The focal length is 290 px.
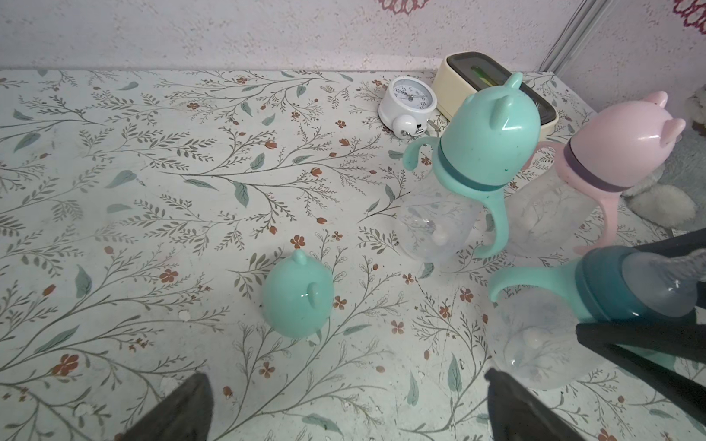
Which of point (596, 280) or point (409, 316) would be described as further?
point (409, 316)

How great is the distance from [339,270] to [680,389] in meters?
0.248

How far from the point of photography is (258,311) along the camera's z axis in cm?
27.2

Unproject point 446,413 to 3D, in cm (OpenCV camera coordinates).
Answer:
(8.2, 15.8, 25.1)

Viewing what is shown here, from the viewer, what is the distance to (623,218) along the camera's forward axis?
0.440m

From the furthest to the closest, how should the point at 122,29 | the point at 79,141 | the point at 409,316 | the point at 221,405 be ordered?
the point at 122,29, the point at 79,141, the point at 409,316, the point at 221,405

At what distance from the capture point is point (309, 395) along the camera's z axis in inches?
9.51

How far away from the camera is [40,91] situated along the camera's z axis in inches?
14.76

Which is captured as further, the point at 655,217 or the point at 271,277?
the point at 655,217

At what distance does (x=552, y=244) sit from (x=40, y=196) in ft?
1.836

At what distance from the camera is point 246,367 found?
0.245 m

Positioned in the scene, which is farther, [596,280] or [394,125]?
[394,125]

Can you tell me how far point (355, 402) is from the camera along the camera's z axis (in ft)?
0.801

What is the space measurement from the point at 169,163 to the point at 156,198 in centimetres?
5.2

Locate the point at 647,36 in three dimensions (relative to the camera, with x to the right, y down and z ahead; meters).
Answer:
(0.589, -0.343, 0.572)

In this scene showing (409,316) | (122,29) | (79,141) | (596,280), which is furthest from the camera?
(122,29)

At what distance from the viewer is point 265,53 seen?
508 mm

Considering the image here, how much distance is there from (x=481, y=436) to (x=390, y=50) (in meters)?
0.594

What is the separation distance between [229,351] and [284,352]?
0.046 metres

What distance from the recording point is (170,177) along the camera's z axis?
336mm

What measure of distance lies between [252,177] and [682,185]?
61.1 centimetres

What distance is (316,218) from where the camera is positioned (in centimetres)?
34.0

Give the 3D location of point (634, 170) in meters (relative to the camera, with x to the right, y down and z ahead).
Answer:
(0.244, -0.041, 0.247)
